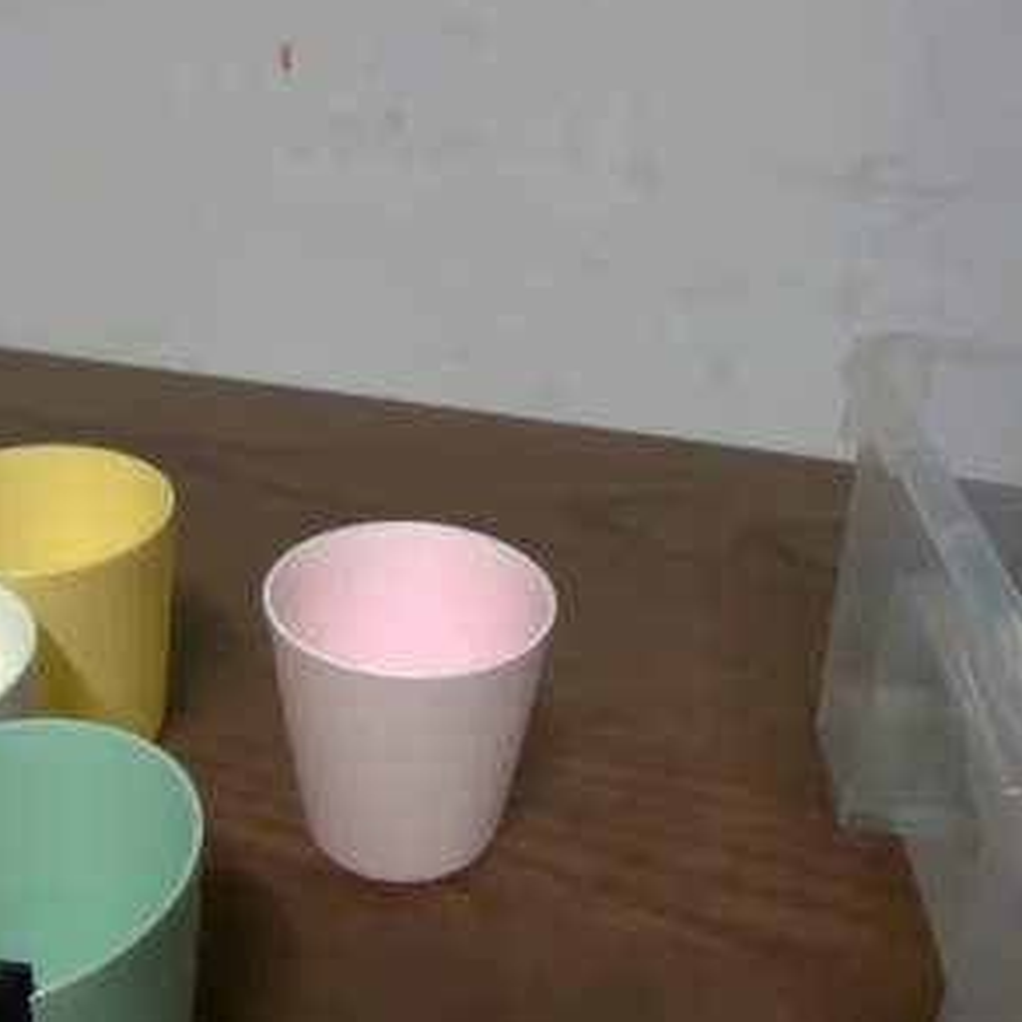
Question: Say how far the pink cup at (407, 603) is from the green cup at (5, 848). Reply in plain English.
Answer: The distance is about 13.1 cm.

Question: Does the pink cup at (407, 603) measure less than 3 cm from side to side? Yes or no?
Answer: no

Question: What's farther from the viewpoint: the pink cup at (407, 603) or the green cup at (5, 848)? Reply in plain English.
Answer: Looks like the pink cup.

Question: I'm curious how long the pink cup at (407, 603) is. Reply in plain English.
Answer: It measures roughly 10.0 cm.

